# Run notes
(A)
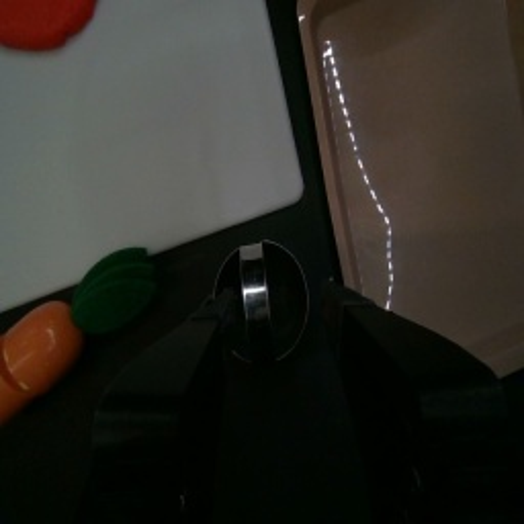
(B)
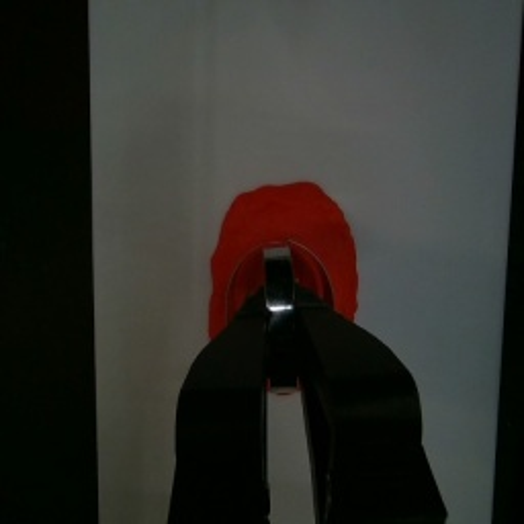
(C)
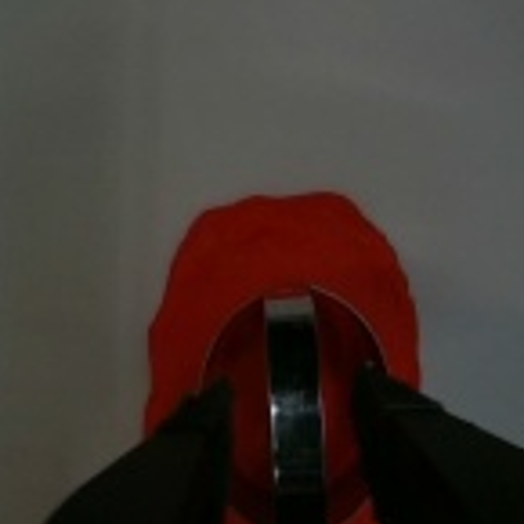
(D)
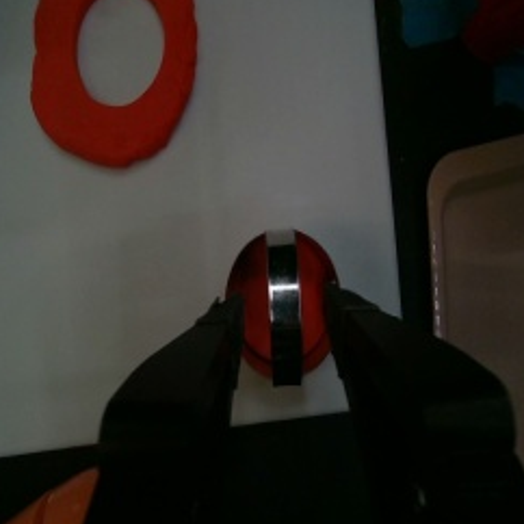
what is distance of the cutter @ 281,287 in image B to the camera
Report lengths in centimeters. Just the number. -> 11
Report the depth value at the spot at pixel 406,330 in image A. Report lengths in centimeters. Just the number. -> 9
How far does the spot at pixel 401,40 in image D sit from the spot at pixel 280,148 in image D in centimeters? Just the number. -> 9
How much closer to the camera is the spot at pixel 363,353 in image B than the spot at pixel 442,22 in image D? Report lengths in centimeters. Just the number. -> 11
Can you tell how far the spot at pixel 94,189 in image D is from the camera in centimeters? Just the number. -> 19
